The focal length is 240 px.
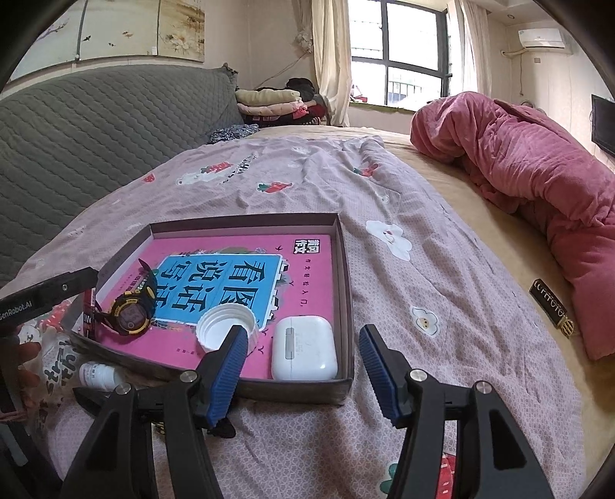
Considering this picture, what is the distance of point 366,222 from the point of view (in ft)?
1.103

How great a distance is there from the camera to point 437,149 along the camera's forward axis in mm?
700

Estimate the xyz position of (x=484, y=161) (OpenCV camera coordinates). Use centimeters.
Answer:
(50.0, -30.1, 46.8)

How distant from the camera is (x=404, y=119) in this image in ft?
7.314

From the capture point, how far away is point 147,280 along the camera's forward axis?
204mm

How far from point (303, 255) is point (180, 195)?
1.242 feet

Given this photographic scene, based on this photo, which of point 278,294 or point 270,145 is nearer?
point 278,294

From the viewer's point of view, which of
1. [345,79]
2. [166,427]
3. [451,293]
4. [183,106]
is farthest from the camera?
[345,79]

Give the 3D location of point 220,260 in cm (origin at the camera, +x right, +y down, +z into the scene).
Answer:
(-10.4, -1.0, 27.7)

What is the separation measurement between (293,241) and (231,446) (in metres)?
0.244

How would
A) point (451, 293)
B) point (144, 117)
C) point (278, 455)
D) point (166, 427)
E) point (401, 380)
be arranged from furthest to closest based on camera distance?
point (144, 117) > point (451, 293) > point (278, 455) > point (401, 380) > point (166, 427)

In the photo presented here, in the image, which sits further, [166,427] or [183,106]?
[183,106]

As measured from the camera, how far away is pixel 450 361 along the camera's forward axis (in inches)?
6.70

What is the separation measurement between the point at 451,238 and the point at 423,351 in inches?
7.90

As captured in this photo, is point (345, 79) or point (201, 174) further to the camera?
point (345, 79)

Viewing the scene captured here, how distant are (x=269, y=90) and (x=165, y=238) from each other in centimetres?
180.6

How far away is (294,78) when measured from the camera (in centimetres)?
202.2

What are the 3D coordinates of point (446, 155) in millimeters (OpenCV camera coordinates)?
(516, -417, 681)

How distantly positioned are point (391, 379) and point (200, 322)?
157 millimetres

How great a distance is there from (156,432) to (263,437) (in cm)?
8.8

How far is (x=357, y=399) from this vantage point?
0.467 feet

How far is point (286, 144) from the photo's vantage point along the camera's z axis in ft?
2.482

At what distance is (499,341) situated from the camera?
0.542 ft
